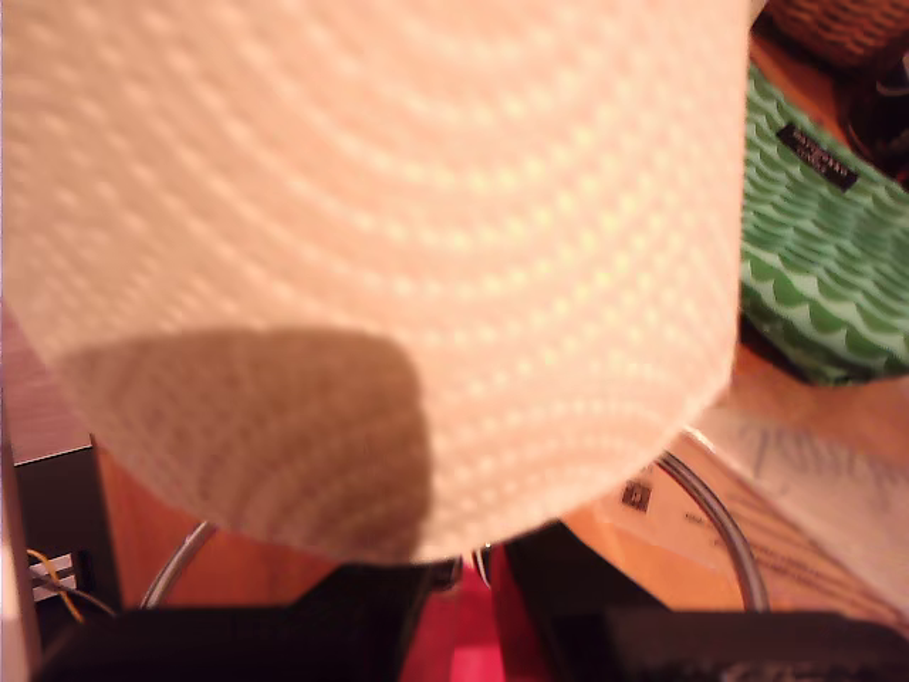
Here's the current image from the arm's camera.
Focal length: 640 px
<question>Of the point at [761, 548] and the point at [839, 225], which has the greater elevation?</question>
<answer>The point at [839, 225] is higher.</answer>
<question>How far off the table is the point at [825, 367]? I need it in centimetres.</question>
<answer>It's 2.0 cm up.</answer>
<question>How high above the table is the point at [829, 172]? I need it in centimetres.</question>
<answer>Its height is 2.5 cm.</answer>
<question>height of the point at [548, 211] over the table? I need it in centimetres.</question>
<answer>Its height is 19.9 cm.</answer>
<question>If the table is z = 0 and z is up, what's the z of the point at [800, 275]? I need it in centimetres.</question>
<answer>It's 4.3 cm up.</answer>
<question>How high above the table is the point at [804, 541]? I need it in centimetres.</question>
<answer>Its height is 0.0 cm.</answer>
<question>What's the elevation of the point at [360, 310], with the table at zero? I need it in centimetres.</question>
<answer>It's 19.2 cm up.</answer>
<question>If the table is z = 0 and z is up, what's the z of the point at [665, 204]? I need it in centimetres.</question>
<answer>It's 19.9 cm up.</answer>
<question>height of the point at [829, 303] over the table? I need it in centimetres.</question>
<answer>Its height is 4.4 cm.</answer>
